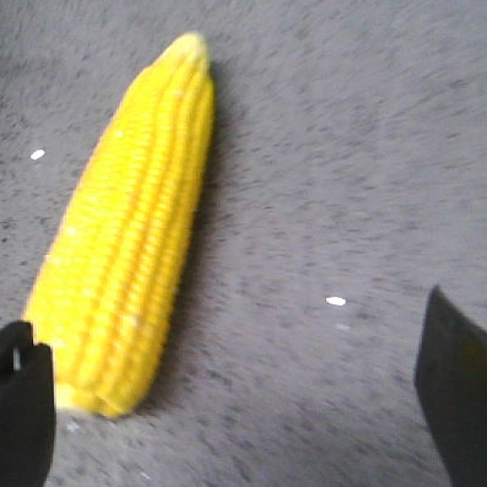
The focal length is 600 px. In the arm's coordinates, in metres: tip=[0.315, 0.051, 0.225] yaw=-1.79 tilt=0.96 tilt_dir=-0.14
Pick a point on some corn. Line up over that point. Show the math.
Corn: pixel (98, 306)
Where the gripper would land: (275, 473)
Offset right in the picture ≈ -0.054 m
Offset up in the picture ≈ 0.046 m
Picture right, in the arm's axes = (cos(yaw), sin(yaw)) = (cos(-1.79), sin(-1.79)) = (-0.217, -0.976)
Picture up, in the arm's axes = (-sin(yaw), cos(yaw)) = (0.976, -0.217)
Move = offset right × picture right + offset up × picture up = -0.054 × (-0.217, -0.976) + 0.046 × (0.976, -0.217) = (0.057, 0.043) m
New position = tip + move = (0.315, 0.051) + (0.057, 0.043) = (0.372, 0.094) m
Length of the move = √(0.057² + 0.043²) = 0.071 m
Already lined up (within 0.02 m)? 0.071 ≥ 0.02, so no
